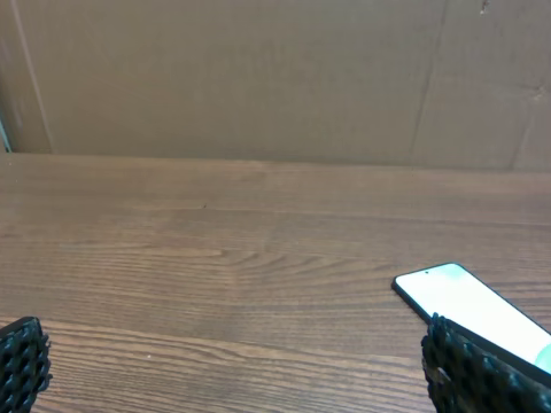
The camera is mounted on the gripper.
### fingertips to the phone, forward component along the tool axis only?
7.5 inches

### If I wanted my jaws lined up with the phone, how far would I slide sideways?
7.4 inches to the right

